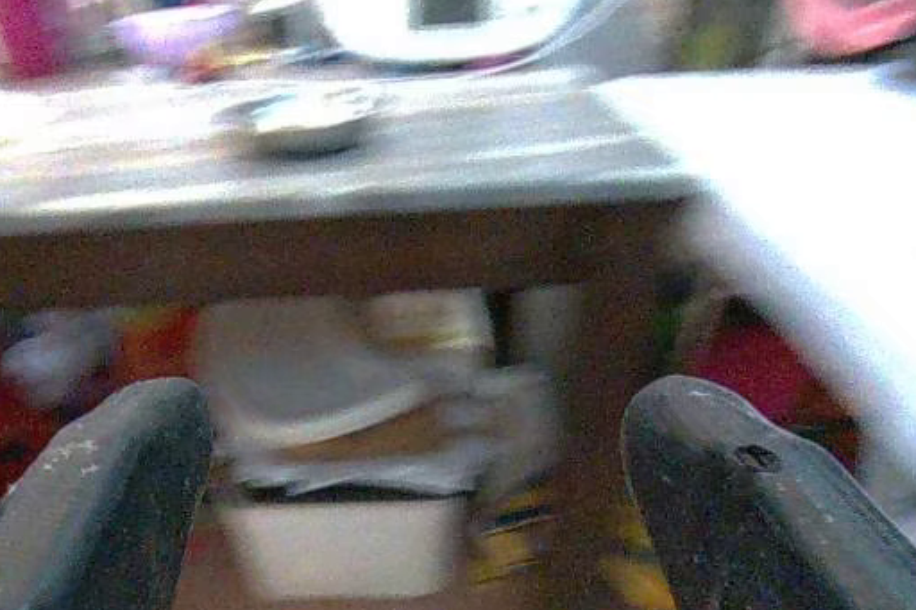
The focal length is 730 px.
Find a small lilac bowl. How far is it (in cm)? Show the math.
Position in the image: (161, 38)
Endpoints: (120, 45), (235, 29)
Apparent size = √((235 − 120)² + (45 − 29)²) = 116 px
Actual size ≈ 14.1 cm
Depth = focal length × actual size ÷ apparent size = 730 × 14.1 ÷ 116 = 88.7 cm
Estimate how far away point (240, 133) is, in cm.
55.4
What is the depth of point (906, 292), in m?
0.320
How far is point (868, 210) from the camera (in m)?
0.402
